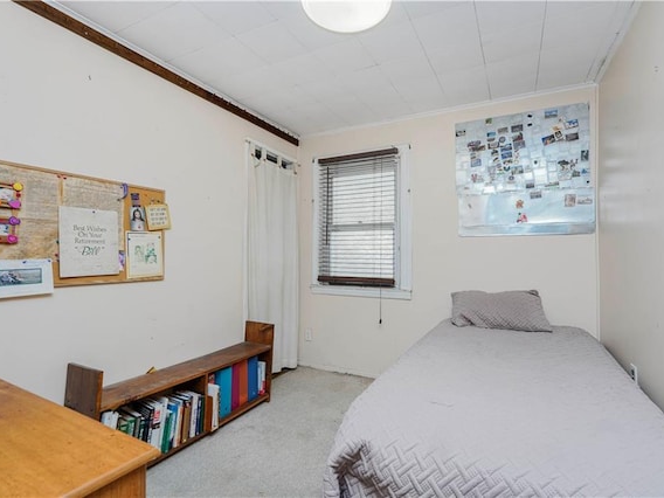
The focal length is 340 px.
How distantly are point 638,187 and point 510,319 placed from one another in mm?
1073

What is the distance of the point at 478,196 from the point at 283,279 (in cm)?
191

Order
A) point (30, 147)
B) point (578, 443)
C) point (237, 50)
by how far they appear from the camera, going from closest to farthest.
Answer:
point (578, 443) → point (30, 147) → point (237, 50)

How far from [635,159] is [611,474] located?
1608 millimetres

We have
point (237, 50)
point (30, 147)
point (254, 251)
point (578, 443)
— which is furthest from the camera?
point (254, 251)

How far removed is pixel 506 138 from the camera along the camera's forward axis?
2703mm

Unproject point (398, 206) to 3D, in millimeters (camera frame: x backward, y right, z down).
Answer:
(-3135, 608, -391)

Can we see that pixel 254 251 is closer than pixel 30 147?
No

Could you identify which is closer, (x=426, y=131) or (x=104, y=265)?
(x=104, y=265)

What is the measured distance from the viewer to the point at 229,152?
2790mm

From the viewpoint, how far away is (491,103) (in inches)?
109

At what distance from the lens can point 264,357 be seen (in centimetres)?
276

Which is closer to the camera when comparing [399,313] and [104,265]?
[104,265]

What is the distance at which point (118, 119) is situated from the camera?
2035 mm

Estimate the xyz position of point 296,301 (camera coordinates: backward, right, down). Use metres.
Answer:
(-3.47, -0.35, 0.52)

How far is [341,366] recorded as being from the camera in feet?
11.0

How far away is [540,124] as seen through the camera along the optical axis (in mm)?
2596

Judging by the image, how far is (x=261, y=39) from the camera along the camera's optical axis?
2.04m

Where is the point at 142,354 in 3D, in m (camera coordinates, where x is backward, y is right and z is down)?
(-2.12, -1.15, 0.64)

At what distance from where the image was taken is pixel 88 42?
75.1 inches

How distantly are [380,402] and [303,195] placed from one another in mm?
2686

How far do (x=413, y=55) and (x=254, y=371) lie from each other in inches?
97.3

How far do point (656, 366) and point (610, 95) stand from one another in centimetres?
168
